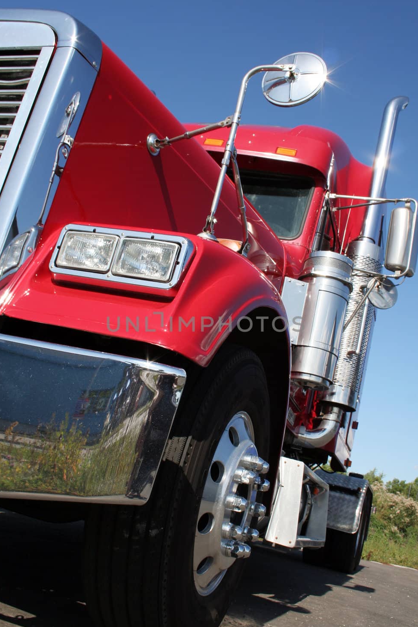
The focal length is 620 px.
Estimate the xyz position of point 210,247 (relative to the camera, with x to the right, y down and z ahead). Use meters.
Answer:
(0.00, -0.21, 1.98)

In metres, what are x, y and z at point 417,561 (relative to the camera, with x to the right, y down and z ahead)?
(3.23, 3.84, 9.65)

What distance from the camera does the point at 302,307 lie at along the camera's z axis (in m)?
3.66

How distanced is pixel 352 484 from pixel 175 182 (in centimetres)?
357

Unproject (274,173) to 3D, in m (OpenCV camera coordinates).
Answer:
(0.44, -0.95, 4.26)

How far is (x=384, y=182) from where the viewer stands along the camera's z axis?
4.46 metres

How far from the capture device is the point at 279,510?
9.12 ft

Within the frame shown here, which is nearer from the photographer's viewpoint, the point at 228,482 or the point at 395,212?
the point at 228,482

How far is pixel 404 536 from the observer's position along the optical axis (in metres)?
18.9

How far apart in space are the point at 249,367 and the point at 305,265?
1562 millimetres

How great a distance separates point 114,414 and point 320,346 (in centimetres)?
212

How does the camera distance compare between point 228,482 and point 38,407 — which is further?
point 228,482

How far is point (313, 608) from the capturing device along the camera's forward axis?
339 centimetres

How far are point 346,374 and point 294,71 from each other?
7.24 ft

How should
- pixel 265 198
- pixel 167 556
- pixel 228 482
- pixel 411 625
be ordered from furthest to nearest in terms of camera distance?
pixel 265 198, pixel 411 625, pixel 228 482, pixel 167 556

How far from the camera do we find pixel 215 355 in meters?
2.17

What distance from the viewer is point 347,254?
4487 millimetres

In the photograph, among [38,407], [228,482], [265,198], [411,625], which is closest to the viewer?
[38,407]

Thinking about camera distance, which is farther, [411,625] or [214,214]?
[411,625]

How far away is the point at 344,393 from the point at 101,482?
299 centimetres

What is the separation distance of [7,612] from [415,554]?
9663mm

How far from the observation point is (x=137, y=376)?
5.33ft

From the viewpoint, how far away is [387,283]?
419cm
